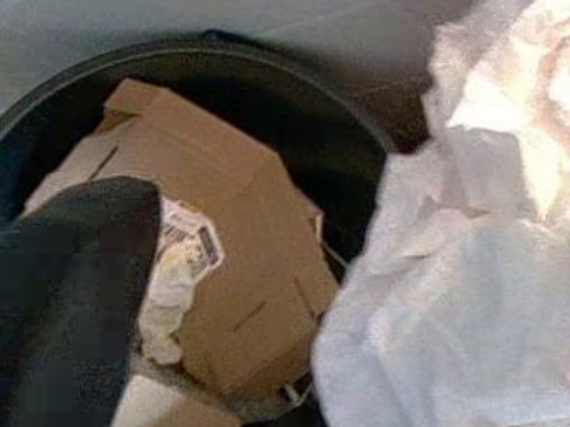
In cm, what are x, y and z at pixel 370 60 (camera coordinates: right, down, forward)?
(5.8, -10.3, 44.0)

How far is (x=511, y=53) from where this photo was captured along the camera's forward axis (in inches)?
3.98

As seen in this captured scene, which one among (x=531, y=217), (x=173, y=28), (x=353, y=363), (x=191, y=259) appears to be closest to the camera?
(x=531, y=217)

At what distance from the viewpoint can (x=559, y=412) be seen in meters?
0.109

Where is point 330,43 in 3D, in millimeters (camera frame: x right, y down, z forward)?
(29, -107, 414)

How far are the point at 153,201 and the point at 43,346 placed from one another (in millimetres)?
38

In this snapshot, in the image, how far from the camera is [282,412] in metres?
0.489

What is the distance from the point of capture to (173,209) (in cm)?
51.1

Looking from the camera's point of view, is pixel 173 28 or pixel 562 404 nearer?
pixel 562 404

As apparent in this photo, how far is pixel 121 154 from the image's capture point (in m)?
0.475

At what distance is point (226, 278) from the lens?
0.516m

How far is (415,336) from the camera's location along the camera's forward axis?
0.383ft

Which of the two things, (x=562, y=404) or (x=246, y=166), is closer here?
(x=562, y=404)

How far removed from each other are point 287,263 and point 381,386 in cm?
35.9

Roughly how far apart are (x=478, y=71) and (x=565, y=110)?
0.017m

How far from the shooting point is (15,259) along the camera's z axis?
7.3cm

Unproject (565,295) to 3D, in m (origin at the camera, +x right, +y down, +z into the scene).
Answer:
(0.042, 0.012, 0.098)

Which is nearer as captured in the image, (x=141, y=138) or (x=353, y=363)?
(x=353, y=363)

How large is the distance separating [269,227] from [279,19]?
16.7 centimetres

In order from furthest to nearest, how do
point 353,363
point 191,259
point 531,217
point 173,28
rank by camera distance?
point 191,259, point 173,28, point 353,363, point 531,217

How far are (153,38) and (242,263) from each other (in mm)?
179

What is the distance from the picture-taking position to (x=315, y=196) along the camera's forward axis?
51.0 centimetres

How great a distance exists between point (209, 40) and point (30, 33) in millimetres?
112
